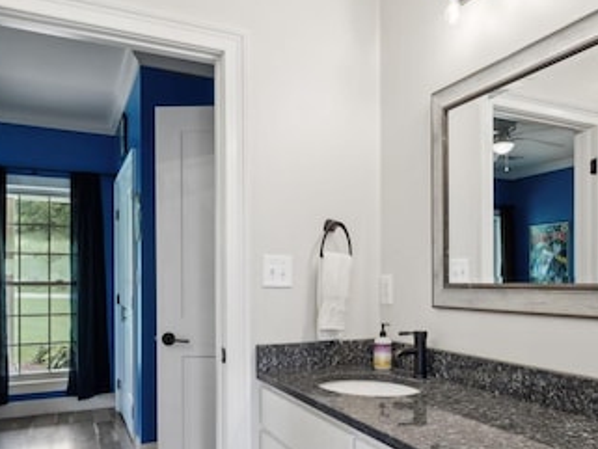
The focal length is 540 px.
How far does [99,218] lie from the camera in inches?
205

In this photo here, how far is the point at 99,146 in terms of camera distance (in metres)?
5.32

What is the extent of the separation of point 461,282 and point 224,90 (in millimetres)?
1110

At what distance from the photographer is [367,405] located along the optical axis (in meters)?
1.45

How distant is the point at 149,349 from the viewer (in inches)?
125

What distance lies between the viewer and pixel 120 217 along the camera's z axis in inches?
187

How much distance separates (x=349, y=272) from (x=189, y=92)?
1.85 m

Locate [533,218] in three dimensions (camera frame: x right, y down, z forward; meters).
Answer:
(0.69, -0.01, 1.56)

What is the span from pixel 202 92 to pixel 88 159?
2309 mm

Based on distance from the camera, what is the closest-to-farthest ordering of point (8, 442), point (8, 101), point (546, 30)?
point (546, 30)
point (8, 442)
point (8, 101)

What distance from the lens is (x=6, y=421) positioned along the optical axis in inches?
180

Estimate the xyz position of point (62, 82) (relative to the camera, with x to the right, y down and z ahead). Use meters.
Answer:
(-1.74, -1.02, 4.26)

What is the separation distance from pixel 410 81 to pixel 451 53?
0.79 ft

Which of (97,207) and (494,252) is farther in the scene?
(97,207)

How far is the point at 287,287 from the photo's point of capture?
6.84 ft

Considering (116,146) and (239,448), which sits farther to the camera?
(116,146)

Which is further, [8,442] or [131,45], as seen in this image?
[8,442]

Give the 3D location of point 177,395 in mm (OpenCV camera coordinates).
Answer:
(-598, 858, 2645)

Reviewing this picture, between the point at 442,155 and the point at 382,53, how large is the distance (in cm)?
64

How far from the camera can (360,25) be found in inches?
92.6

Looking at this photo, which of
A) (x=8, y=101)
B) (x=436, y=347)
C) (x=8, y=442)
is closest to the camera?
(x=436, y=347)

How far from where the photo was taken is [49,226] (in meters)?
5.22

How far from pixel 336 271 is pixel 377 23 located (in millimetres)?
1091
